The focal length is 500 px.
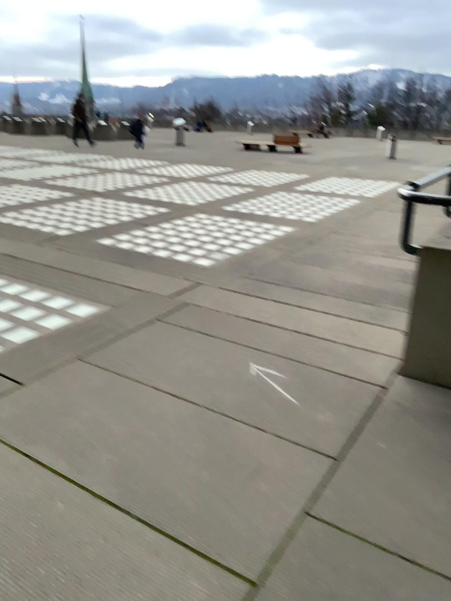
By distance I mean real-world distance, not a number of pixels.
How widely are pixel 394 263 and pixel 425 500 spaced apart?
10.3 ft

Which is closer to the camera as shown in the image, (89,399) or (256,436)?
(256,436)

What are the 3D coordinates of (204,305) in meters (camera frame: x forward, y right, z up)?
(3.84, -0.15, -0.09)

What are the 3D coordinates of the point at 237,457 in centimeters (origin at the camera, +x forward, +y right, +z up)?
(220, 6, -72)

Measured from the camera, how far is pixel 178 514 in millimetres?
1859

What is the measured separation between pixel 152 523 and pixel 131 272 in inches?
109

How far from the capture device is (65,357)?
9.92ft

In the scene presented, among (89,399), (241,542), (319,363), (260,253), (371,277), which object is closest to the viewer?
(241,542)

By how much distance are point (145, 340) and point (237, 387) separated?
2.69 ft

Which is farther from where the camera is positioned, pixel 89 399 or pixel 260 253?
pixel 260 253

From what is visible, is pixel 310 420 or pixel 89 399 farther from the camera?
pixel 89 399

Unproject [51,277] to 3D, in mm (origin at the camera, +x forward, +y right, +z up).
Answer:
(4184, -1443, 141)

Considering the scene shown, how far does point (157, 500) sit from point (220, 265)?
2.89m

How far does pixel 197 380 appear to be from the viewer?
9.25ft

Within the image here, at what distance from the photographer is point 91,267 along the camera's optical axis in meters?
4.39

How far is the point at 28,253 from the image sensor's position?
4.58m

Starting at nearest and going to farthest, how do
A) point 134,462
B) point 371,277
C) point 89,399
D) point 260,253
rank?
point 134,462
point 89,399
point 371,277
point 260,253

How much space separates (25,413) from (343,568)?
1.63 meters

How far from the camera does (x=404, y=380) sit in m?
2.94

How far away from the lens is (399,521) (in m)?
1.88

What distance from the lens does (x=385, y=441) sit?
234 centimetres

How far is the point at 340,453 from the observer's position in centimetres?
222

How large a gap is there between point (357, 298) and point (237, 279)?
1017 millimetres
